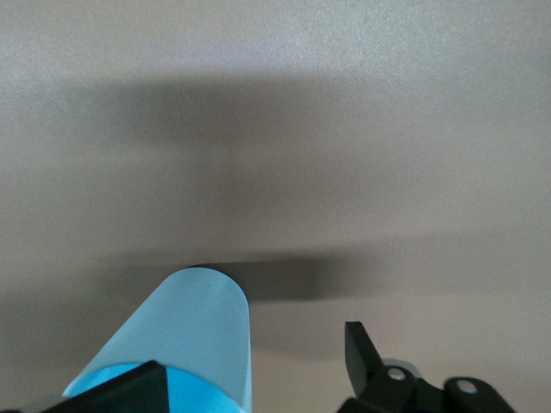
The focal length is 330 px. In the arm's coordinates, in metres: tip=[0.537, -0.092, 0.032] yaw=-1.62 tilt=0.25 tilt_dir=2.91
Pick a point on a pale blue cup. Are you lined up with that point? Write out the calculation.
Pale blue cup: pixel (194, 331)
Where the gripper would land: (255, 329)
Gap right in the image ≈ -0.024 m
Gap up in the image ≈ 0.016 m
Image right, in the arm's axes = (cos(yaw), sin(yaw)) = (cos(-1.62), sin(-1.62)) = (-0.049, -0.999)
Image up, in the arm's axes = (-sin(yaw), cos(yaw)) = (0.999, -0.049)
Move = gap right × image right + gap up × image up = -0.024 × (-0.049, -0.999) + 0.016 × (0.999, -0.049) = (0.017, 0.023) m
Goal = tip + move = (0.537, -0.092) + (0.017, 0.023) = (0.554, -0.069) m
Distance to move = √(0.017² + 0.023²) = 0.029 m
Lined up (within 0.02 m)? 0.029 ≥ 0.02, so no
